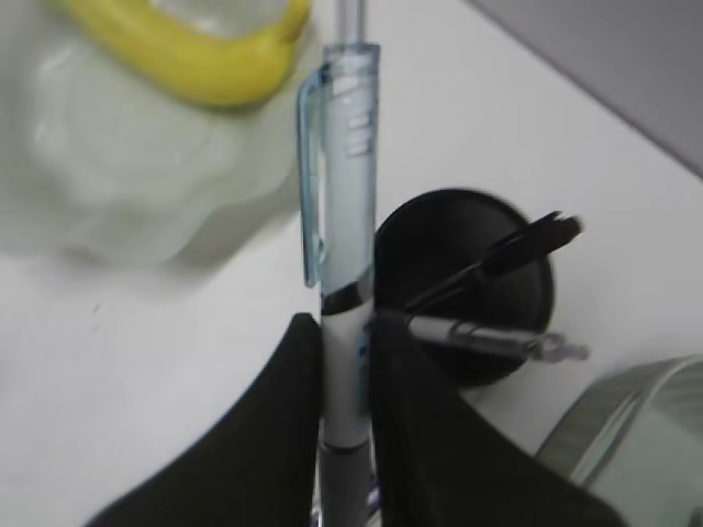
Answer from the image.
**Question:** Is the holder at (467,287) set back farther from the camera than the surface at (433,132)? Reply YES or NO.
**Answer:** NO.

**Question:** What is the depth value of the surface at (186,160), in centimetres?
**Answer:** 33.3 cm.

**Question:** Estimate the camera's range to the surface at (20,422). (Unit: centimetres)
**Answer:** 28.8 cm.

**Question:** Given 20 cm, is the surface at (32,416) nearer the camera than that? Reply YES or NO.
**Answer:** NO.

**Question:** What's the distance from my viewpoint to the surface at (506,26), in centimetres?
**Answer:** 36.7 cm.

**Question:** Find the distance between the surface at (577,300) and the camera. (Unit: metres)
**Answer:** 0.333 m.

